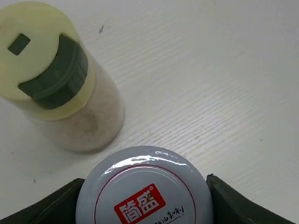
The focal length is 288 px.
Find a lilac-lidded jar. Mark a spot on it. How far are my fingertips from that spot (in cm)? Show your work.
Where the fingertips would meet: at (146, 184), depth ≈ 14.9 cm
Lilac-lidded jar: at (145, 221), depth ≈ 11.4 cm
Ahead = object depth - fingertip depth = 11.4 - 14.9 = -3.5 cm
Right of the fingertips ≈ 0.1 cm
Down from the fingertips ≈ 1.0 cm
Distance = sqrt(ahead^2 + right^2 + down^2) = sqrt((-3.5)^2 + 0.1^2 + 1.0^2) = 3.6 cm
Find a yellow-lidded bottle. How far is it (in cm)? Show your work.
Position in the image: (53, 79)
Opposite edges: (21, 108), (82, 46)
Apparent size = sqrt((82 - 21)^2 + (108 - 46)^2) = 87 px
Real size ≈ 3.9 cm
Depth = focal length * real size / apparent size = 288 * 3.9 / 87 = 12.9 cm
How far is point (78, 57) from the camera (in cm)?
12.5
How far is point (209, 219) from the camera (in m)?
0.12
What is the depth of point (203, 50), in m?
0.24
